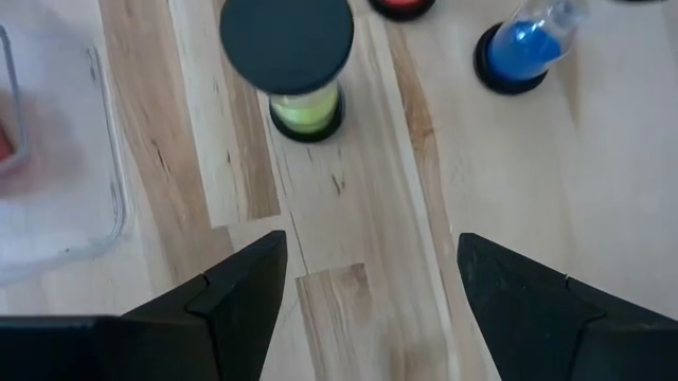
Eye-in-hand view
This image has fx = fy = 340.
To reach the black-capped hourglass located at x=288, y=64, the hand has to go left.
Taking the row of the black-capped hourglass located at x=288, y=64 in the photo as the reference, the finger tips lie below it.
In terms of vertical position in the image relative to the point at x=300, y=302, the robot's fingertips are further up.
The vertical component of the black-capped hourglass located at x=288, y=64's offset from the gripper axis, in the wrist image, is 5.7 centimeters up.
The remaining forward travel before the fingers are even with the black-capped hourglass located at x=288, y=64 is 2.7 centimeters.
